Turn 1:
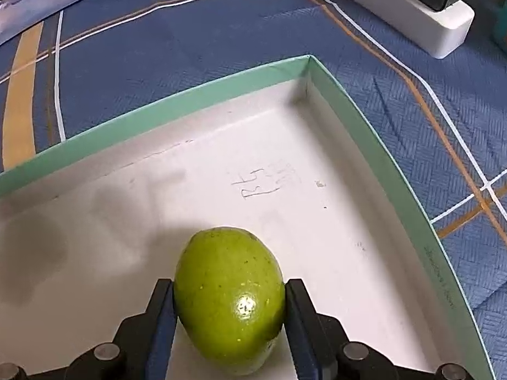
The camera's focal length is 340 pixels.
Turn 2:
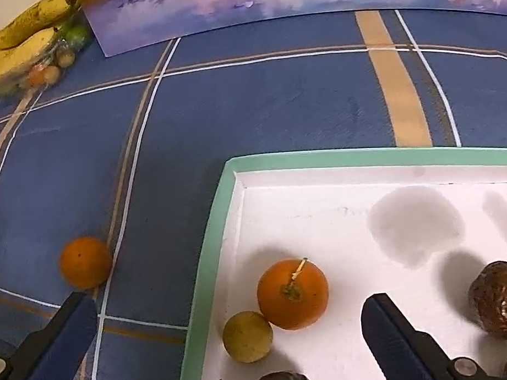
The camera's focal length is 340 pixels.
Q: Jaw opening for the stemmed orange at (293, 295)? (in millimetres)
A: 35 millimetres
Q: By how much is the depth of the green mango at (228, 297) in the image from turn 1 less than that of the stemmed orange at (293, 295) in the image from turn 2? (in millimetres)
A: 48 millimetres
